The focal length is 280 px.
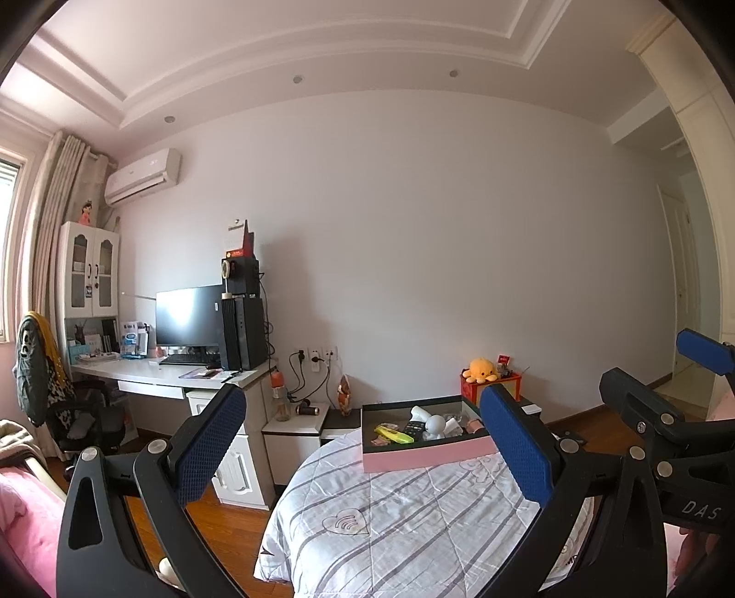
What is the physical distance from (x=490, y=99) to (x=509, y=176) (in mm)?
740

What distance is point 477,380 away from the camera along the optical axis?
1.39 metres

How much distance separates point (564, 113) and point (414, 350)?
99.16 inches

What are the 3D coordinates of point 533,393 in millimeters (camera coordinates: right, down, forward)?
(1161, 611, 1580)

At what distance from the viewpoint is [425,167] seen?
1.65m

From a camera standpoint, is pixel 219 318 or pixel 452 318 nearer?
pixel 219 318

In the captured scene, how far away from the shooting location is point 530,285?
1601mm

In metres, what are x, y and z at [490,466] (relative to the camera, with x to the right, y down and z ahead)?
(0.244, 0.307, 0.428)

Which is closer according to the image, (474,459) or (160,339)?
(474,459)

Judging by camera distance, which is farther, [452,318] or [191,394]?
[452,318]

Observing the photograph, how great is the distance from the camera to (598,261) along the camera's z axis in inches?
62.61

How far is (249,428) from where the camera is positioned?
1125 millimetres

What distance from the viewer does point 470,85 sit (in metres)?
1.55

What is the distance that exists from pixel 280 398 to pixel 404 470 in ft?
3.34

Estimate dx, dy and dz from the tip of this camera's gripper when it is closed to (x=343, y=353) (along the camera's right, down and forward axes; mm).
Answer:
(-96, 262, 1487)

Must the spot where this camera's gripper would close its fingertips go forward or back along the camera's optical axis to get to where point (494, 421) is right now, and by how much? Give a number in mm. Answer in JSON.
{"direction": "back", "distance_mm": 35}

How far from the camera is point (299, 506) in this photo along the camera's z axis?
362 millimetres

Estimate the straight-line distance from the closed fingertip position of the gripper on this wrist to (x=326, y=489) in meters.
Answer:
0.41

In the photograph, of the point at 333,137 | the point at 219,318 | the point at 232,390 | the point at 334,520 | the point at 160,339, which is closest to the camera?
the point at 232,390

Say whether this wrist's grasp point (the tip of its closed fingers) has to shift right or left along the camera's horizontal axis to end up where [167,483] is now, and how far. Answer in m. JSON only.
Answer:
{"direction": "left", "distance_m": 0.052}

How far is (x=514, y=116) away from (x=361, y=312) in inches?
76.97

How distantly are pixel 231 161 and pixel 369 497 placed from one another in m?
2.08

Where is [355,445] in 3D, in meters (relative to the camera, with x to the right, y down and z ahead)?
(-0.011, 0.324, 0.586)

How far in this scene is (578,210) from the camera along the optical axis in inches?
63.32

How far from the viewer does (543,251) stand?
1.61m

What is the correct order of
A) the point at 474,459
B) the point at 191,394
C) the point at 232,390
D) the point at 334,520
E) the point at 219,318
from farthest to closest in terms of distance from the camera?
1. the point at 219,318
2. the point at 191,394
3. the point at 474,459
4. the point at 334,520
5. the point at 232,390

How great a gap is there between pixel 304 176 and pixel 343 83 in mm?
789
